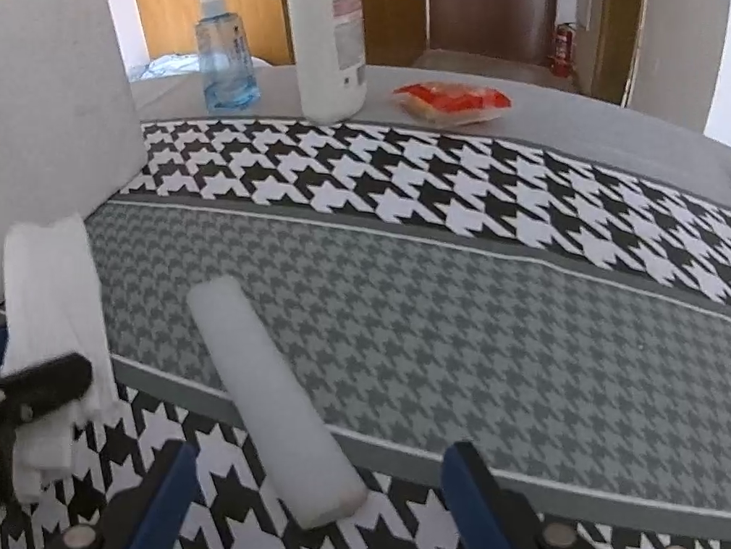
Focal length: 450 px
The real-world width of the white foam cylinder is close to 21 mm.
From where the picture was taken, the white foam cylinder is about 120 mm away.
